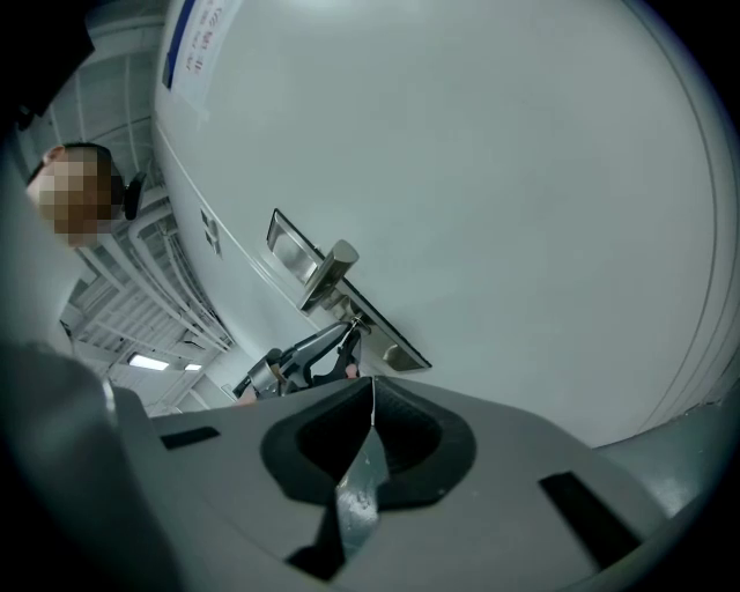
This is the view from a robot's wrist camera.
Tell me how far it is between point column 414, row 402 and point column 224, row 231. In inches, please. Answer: 23.7in
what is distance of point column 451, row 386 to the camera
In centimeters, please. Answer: 27.8cm
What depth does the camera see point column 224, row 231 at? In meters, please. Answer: 0.406m
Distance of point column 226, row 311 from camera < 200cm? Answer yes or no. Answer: yes
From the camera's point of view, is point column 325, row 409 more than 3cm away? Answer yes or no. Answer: yes
